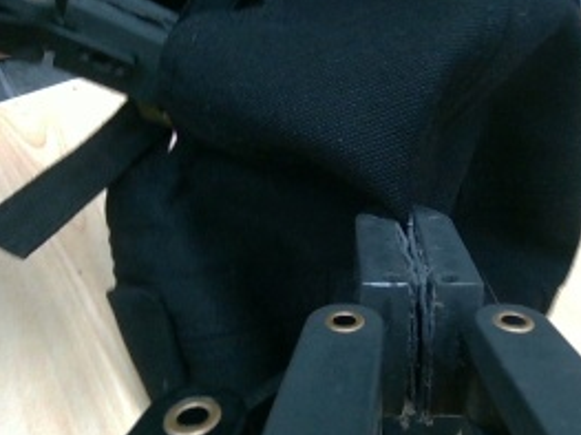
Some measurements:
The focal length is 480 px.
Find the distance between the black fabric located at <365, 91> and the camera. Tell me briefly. Along the camera's viewing axis, the black fabric located at <365, 91> is 3.8 inches out.
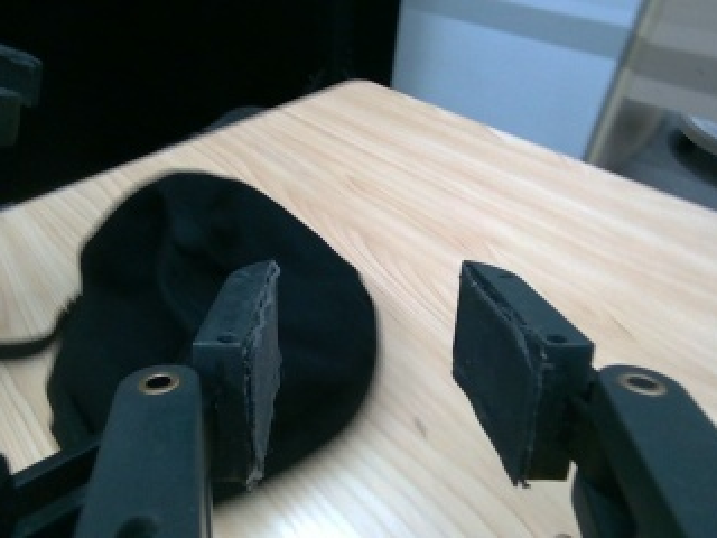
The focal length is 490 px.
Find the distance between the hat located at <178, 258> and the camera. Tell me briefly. Along the camera's viewing axis, the hat located at <178, 258> is 9.8 inches out.
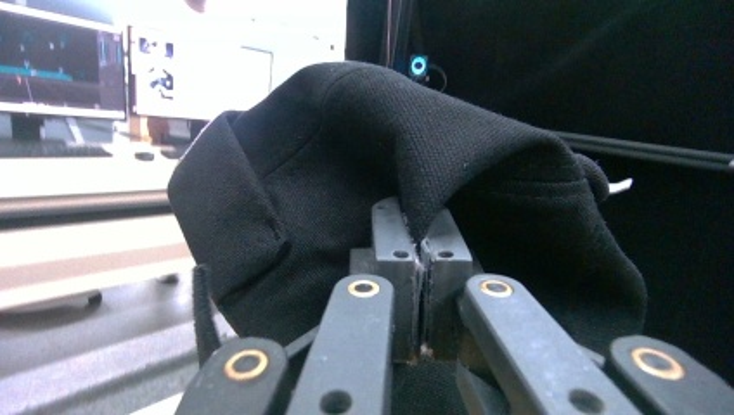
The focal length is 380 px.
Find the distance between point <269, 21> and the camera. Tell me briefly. Along the camera's viewing axis, point <269, 21> is 73.7 inches out.
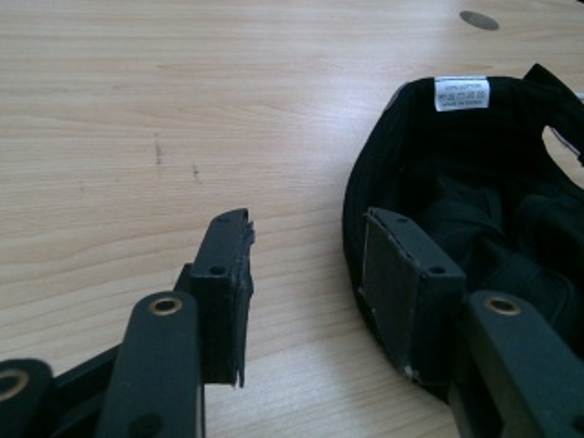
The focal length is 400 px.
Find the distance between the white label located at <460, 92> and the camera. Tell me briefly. Along the camera's viewing axis, the white label located at <460, 92> is 9.1 inches out.
